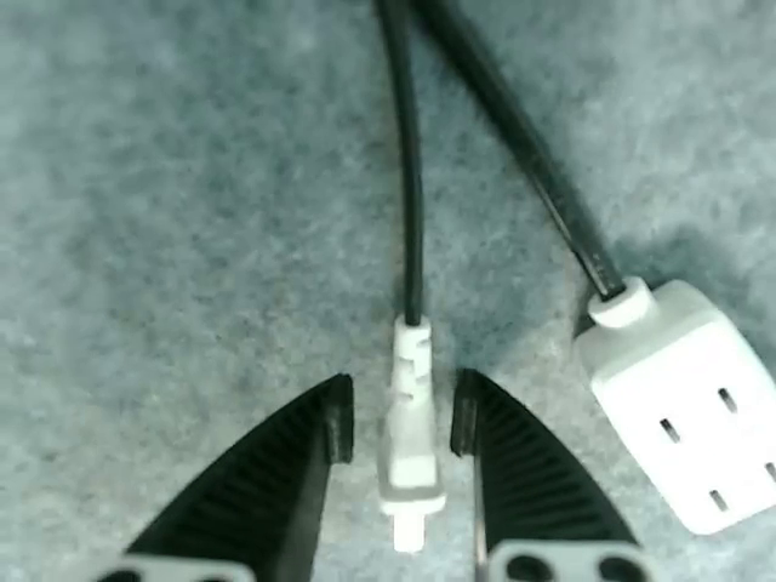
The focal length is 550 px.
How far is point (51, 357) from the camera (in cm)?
11.8
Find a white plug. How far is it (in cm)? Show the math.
Position in the image: (408, 466)
Edges: (381, 436), (436, 432)
Size in the image = sqrt((436 - 381)**2 + (436 - 432)**2) = 55 px
Actual size ~ 1.1 cm
Depth = focal length * actual size / size in the image = 550 * 1.1 / 55 = 11.0 cm
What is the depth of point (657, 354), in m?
0.100
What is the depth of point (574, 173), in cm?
9.8
